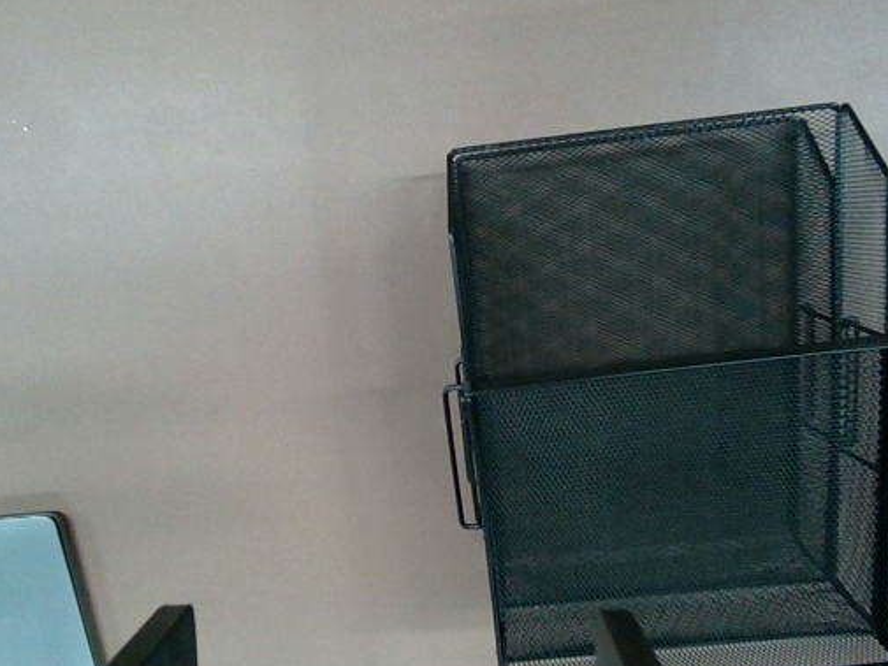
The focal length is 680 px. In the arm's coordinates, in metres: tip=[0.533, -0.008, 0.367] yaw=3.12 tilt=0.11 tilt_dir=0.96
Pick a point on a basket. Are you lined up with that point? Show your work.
Basket: at (683, 398)
Going straight down, the gripper lands at: (448, 400)
Gap right in the picture ≈ 0.173 m
Gap up in the picture ≈ -0.031 m
Picture right, in the arm's axes = (cos(yaw), sin(yaw)) = (cos(3.12), sin(3.12)) = (-1.000, 0.022)
Picture up, in the arm's axes = (-sin(yaw), cos(yaw)) = (-0.022, -1.000)
Move = gap right × picture right + gap up × picture up = 0.173 × (-1.000, 0.022) + (-0.031) × (-0.022, -1.000) = (-0.172, 0.035) m
New position = tip + move = (0.533, -0.008) + (-0.172, 0.035) = (0.361, 0.027) m
Length of the move = √((-0.172)² + 0.035²) = 0.176 m
Lined up (within 0.02 m)? 0.176 ≥ 0.02, so no
